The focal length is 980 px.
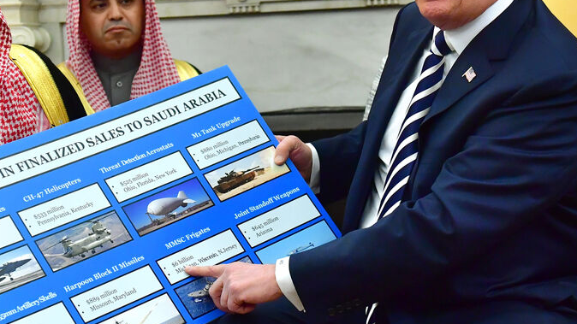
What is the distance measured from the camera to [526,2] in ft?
7.29

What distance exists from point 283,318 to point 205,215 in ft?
0.95

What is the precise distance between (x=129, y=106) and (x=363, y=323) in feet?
2.41

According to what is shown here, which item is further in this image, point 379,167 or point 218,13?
point 218,13

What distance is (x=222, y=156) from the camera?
2.29 metres

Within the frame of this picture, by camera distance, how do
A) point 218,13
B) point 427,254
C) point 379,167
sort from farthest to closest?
point 218,13
point 379,167
point 427,254

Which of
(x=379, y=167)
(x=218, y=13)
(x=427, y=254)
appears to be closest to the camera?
(x=427, y=254)

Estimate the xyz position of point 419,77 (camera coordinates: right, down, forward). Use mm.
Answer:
(300, -194, 2264)

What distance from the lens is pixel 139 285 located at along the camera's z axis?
2.08m

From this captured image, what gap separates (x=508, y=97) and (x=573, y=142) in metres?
0.16

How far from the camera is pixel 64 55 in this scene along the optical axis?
481cm

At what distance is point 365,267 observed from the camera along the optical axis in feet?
6.51

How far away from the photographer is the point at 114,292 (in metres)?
2.06

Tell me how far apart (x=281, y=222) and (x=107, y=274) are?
42cm

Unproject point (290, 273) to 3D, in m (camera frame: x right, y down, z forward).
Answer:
(0.00, 0.23, 2.02)

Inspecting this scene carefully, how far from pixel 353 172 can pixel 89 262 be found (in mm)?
787

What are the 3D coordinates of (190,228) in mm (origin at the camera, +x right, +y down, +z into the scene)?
(-220, 149, 2183)

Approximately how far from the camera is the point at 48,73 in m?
2.79

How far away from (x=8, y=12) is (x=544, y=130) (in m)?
3.21

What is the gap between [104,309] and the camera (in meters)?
2.04

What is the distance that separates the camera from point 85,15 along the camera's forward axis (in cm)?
338

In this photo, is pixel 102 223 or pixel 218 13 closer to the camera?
pixel 102 223

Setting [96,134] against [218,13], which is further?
[218,13]
